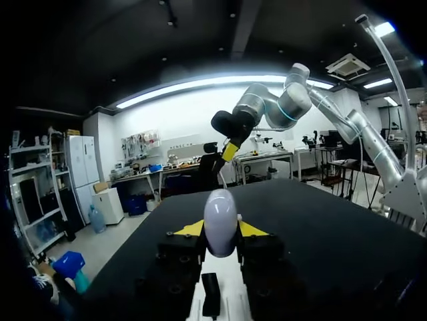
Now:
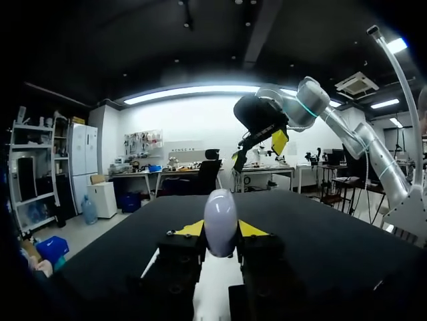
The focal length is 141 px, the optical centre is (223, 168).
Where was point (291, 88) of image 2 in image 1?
[282, 74]
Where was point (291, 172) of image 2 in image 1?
[290, 157]
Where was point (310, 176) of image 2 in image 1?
[309, 159]
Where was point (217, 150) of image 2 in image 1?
[215, 143]
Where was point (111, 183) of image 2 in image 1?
[115, 189]
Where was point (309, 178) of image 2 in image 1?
[308, 161]
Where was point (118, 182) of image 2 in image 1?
[121, 186]
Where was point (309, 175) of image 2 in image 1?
[308, 158]
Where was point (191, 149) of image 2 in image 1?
[189, 144]
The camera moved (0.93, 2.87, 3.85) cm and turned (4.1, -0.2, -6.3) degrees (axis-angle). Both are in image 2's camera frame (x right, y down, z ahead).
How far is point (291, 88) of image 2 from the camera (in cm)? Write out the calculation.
Match in image 1: (282, 74)
Lens distortion: too large to triangulate
Depth: about 272.1 cm
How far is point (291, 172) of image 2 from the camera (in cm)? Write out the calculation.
Match in image 1: (290, 157)
Lens distortion: too large to triangulate
Depth: about 231.3 cm
